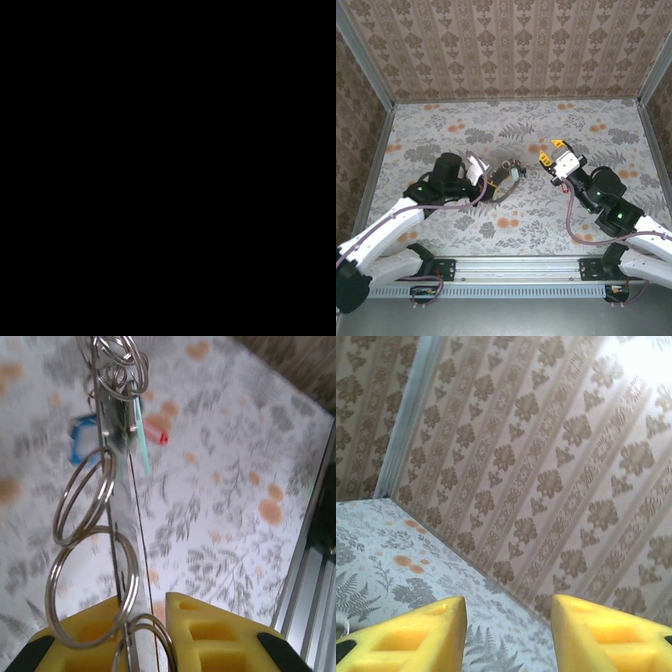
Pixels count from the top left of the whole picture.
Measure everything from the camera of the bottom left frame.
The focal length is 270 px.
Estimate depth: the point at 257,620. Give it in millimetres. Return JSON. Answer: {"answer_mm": 309}
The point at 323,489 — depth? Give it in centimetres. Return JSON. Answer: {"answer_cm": 46.3}
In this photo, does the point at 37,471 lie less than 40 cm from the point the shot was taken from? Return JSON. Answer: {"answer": true}
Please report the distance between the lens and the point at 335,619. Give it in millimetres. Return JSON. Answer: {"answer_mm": 353}
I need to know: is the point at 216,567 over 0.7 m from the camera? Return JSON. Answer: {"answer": false}
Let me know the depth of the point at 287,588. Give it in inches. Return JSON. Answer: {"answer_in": 13.7}
